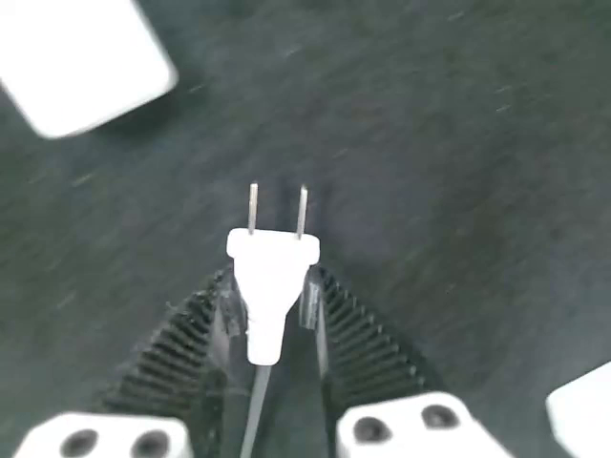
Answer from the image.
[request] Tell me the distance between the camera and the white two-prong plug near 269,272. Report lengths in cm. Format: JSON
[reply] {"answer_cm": 11.9}
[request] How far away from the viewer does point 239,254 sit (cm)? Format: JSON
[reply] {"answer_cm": 11.7}
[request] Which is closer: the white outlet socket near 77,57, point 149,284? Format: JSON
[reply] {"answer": "white outlet socket near 77,57"}
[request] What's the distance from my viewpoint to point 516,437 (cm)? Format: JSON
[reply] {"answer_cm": 17.8}
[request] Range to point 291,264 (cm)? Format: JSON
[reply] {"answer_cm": 11.9}
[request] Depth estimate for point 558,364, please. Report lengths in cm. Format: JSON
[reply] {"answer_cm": 17.1}
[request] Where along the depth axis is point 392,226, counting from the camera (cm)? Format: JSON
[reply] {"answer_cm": 13.9}
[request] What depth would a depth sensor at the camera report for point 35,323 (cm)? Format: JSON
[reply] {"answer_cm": 12.6}
